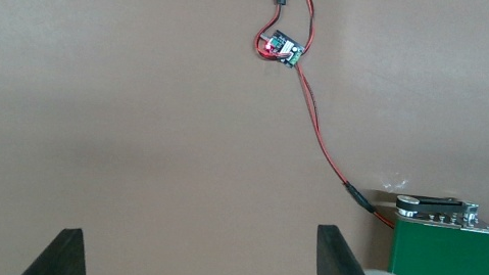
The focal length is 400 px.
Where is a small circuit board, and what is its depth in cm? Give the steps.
Pixel: (280, 45)
Edge pixels: (268, 39), (299, 59)
Apparent size = √((299 - 268)² + (59 - 39)²) = 37 px
Actual size ≈ 5.3 cm
Distance from the camera = focal length · actual size / apparent size = 400 · 5.3 / 37 = 57.3 cm
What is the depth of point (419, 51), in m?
0.573
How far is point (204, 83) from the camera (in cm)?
58.0
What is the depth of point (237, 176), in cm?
58.4
